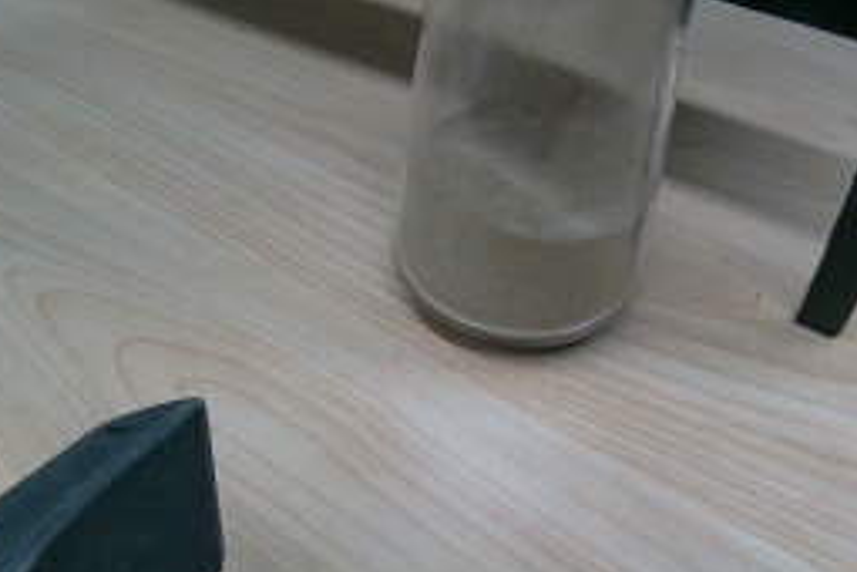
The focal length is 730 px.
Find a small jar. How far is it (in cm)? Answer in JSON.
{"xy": [552, 45], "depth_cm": 12.3}
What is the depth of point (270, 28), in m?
0.27
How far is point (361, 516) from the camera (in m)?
0.12
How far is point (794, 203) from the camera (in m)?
0.22
